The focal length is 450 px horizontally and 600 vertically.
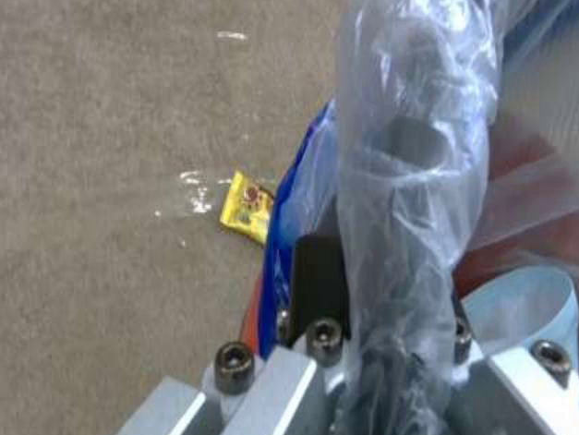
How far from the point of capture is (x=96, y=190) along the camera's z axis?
1.656 ft

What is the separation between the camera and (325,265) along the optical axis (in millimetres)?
113

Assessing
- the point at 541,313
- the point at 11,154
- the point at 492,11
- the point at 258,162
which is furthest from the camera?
the point at 258,162

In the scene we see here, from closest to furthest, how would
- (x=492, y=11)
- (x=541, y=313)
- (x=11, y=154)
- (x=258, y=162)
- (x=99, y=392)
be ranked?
(x=492, y=11), (x=541, y=313), (x=99, y=392), (x=11, y=154), (x=258, y=162)

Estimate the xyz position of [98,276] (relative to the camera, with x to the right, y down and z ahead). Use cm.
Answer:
(-19.4, 4.5, 47.1)

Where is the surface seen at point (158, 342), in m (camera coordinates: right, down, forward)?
(-0.132, 0.095, 0.464)

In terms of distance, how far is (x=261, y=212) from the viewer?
544mm

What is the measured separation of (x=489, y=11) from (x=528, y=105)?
9.9 centimetres

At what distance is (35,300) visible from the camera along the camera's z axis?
1.462 feet

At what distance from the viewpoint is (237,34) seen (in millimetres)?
651

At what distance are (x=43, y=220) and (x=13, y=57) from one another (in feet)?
0.54

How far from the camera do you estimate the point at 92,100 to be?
21.39 inches

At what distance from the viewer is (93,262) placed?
475 millimetres

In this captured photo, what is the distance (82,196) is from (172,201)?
9.2 cm

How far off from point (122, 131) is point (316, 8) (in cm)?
34.7

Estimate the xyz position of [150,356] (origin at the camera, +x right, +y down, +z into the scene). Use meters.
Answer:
(-0.137, 0.104, 0.457)

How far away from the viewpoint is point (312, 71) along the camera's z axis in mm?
668

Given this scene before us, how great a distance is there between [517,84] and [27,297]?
0.44 meters

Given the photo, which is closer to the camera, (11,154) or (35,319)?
(35,319)

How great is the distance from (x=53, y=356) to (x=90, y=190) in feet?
0.45

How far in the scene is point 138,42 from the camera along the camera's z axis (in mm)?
595

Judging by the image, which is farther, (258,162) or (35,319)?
(258,162)

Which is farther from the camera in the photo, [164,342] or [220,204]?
[220,204]
